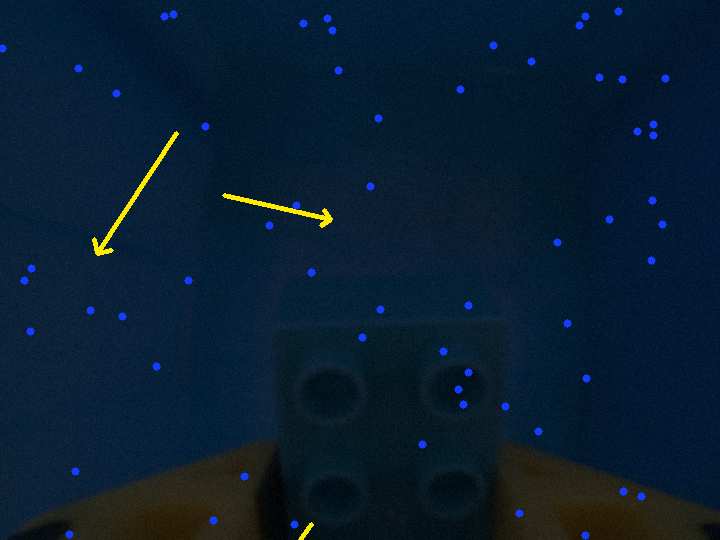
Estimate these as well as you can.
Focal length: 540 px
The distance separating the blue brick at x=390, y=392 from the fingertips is 1 in.
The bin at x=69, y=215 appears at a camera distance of 4 in.
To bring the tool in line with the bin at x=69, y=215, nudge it left.
